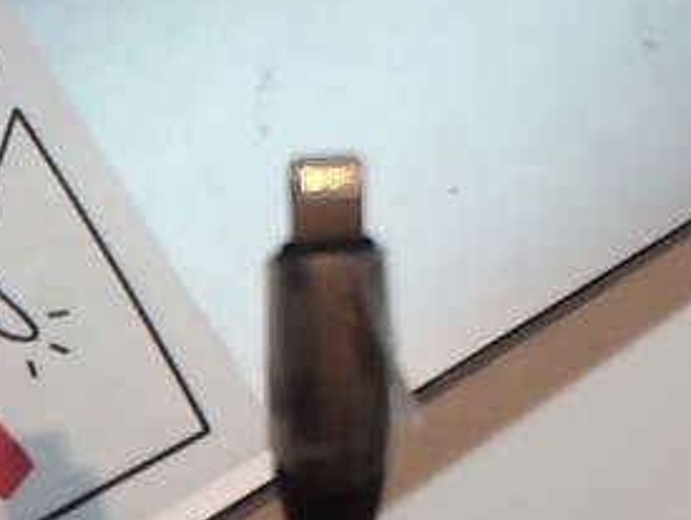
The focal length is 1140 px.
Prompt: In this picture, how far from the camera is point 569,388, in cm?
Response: 20.4 centimetres or so.

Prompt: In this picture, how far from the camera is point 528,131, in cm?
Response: 20.2 centimetres or so.

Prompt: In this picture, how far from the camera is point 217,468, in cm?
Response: 16.4 centimetres or so.

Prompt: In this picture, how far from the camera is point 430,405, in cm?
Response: 19.5 centimetres or so.

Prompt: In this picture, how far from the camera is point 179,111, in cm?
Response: 18.7 centimetres or so.

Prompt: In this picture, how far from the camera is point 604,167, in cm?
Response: 20.3 centimetres or so.

